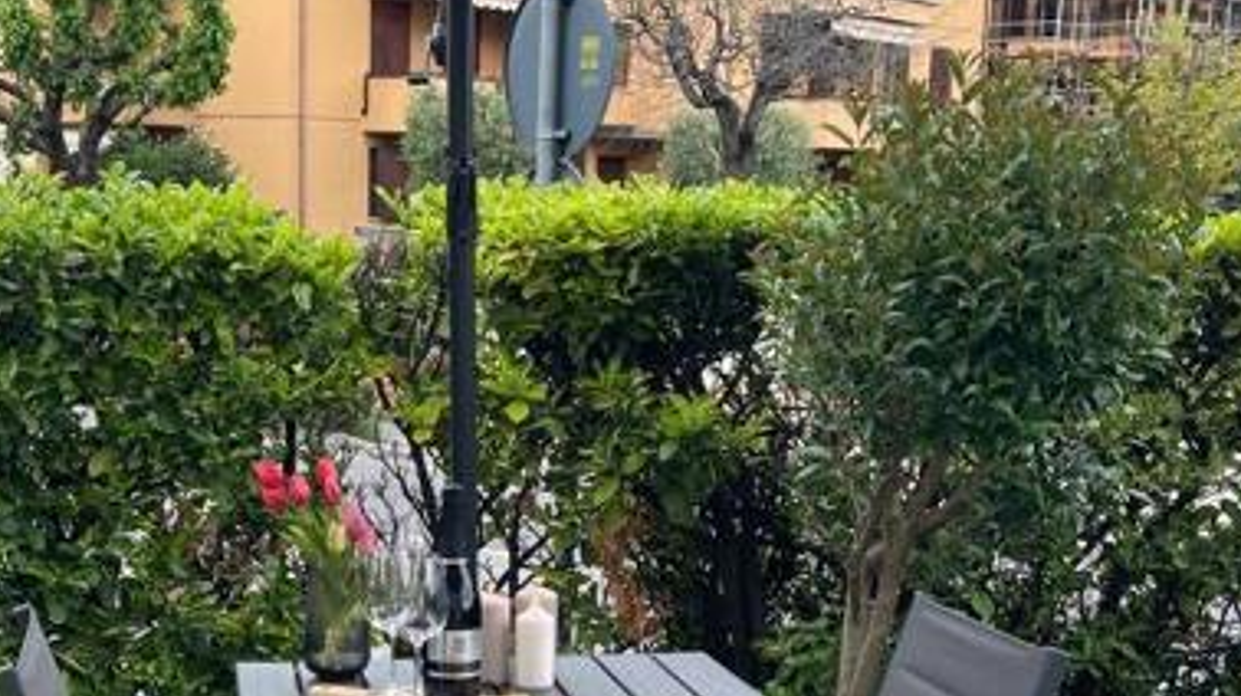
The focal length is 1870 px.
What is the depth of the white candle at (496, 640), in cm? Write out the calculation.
Edge pixels: (495, 591), (495, 690)
Actual size ~ 15.8 cm
Apparent size = 690 - 591 = 99 px
Depth = focal length * actual size / apparent size = 1870 * 15.8 / 99 = 298.4 cm
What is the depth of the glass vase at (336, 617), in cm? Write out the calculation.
Edge pixels: (336, 552), (338, 683)
Actual size ~ 21.0 cm
Apparent size = sqrt((338 - 336)**2 + (683 - 552)**2) = 131 px
Depth = focal length * actual size / apparent size = 1870 * 21.0 / 131 = 299.8 cm
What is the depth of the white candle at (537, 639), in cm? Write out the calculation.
Edge pixels: (538, 585), (532, 694)
Actual size ~ 17.3 cm
Apparent size = sqrt((538 - 532)**2 + (694 - 585)**2) = 109 px
Depth = focal length * actual size / apparent size = 1870 * 17.3 / 109 = 296.8 cm
